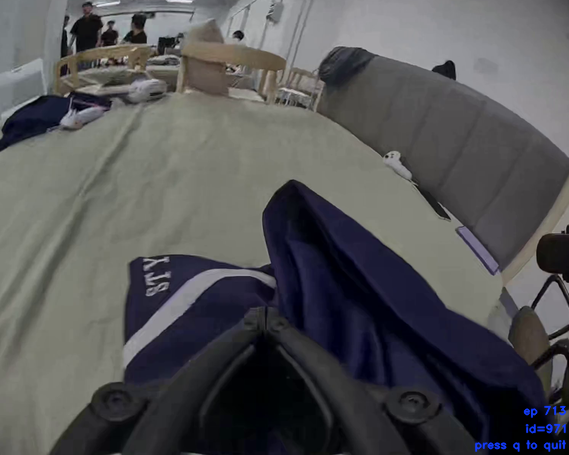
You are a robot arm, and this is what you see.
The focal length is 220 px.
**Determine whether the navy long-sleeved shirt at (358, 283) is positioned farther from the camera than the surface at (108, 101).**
No.

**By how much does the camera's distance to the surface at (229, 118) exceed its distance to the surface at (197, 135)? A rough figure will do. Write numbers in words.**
Fourteen centimetres.

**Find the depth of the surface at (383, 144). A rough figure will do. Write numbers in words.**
Seventy-four centimetres.

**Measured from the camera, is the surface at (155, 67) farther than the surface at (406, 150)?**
Yes.

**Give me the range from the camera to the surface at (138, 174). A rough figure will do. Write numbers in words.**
Twenty-seven centimetres.

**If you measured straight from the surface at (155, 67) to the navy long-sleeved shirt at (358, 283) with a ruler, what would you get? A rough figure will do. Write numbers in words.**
Two hundred thirty-one centimetres.

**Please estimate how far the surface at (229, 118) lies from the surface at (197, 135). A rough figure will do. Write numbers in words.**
Nineteen centimetres.

